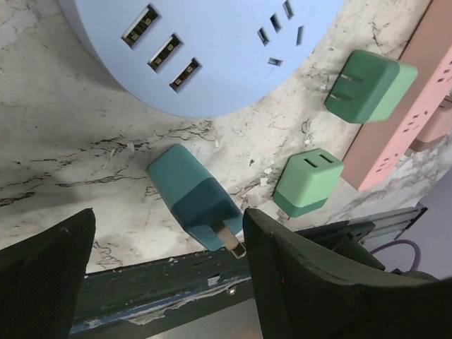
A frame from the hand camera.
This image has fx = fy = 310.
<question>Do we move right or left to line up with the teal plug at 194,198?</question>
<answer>Right.</answer>
